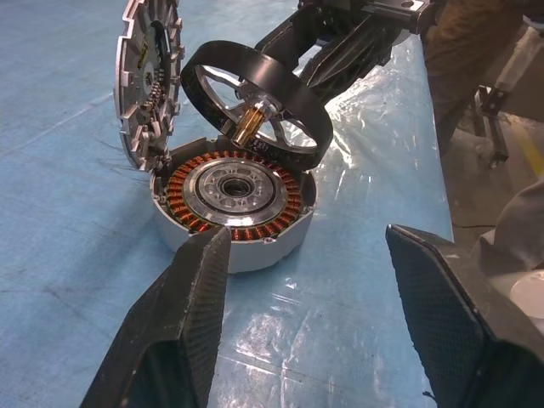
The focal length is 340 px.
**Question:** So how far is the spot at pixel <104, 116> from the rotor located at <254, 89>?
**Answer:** 173 millimeters

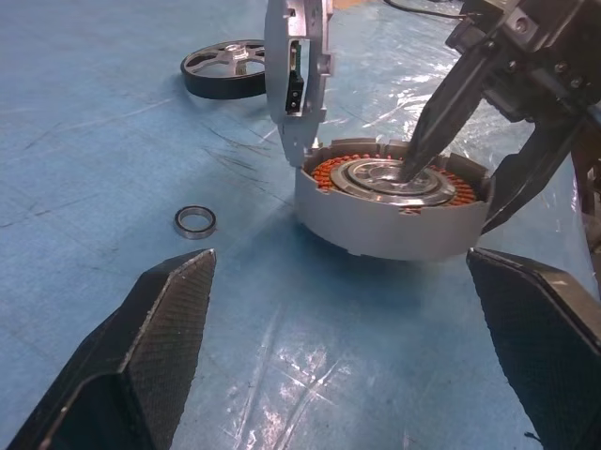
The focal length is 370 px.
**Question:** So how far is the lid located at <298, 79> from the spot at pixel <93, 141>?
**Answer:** 133 millimeters

